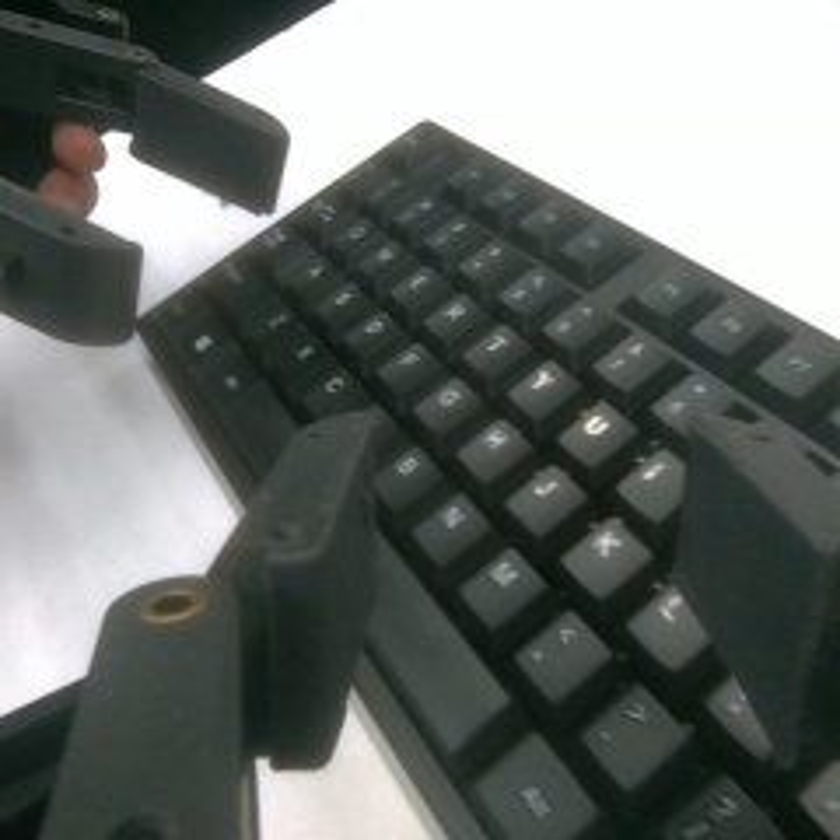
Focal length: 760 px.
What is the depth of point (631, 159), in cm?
26.2
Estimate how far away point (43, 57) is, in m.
0.185
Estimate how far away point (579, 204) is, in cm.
22.0
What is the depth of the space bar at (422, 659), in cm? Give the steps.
Real size ≈ 1.6 cm
Endpoints: (389, 685), (456, 635)
Size in the image = √((456 − 389)² + (685 − 635)²) = 84 px
Depth = focal length × real size / size in the image = 760 × 1.6 / 84 = 14.5 cm
